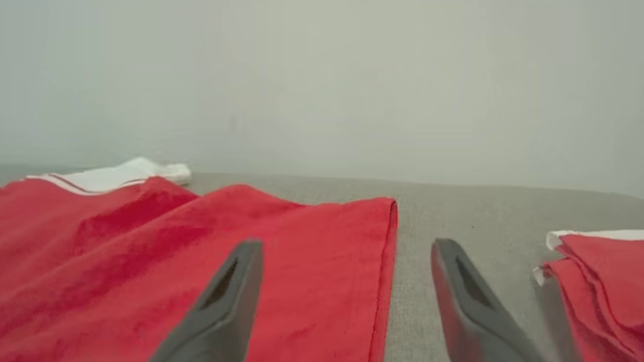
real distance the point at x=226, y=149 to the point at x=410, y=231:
0.371 m
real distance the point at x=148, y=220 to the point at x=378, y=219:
0.183 m
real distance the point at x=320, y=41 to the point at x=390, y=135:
0.152 m
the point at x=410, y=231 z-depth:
0.343 m
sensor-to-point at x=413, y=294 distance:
0.277 m
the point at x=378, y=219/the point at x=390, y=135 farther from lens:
The point at x=390, y=135
